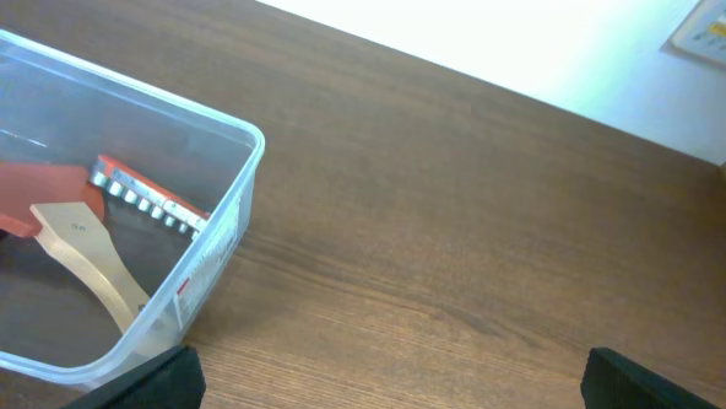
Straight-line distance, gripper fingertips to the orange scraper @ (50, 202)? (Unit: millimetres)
313 millimetres, roughly.
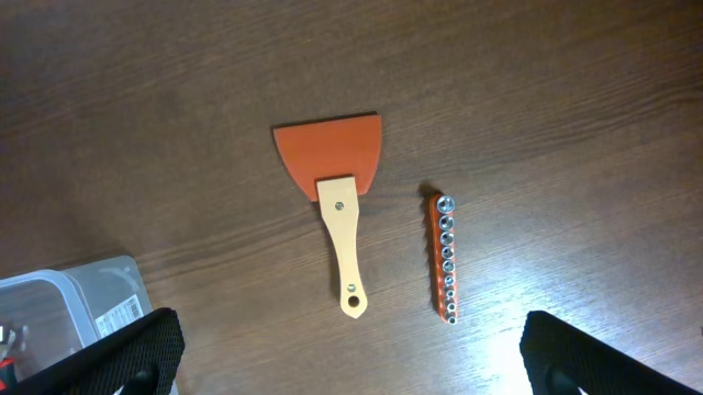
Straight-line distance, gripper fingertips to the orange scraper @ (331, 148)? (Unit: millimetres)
242 millimetres, roughly.
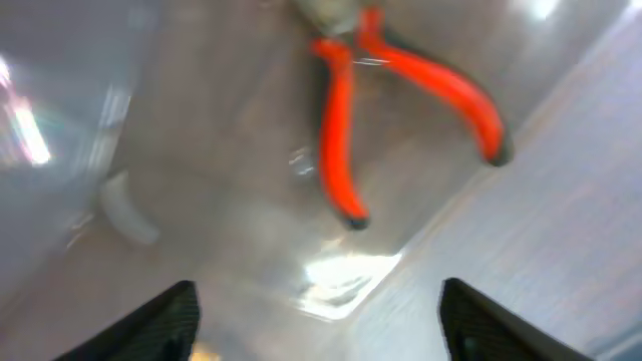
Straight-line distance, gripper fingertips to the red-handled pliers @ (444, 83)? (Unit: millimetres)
101 millimetres, roughly.
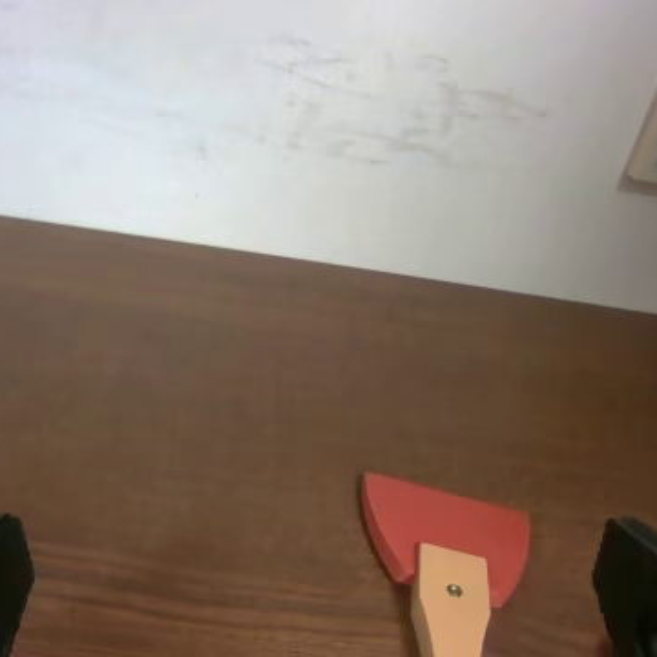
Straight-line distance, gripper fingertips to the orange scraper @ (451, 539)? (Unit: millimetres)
244 millimetres, roughly.
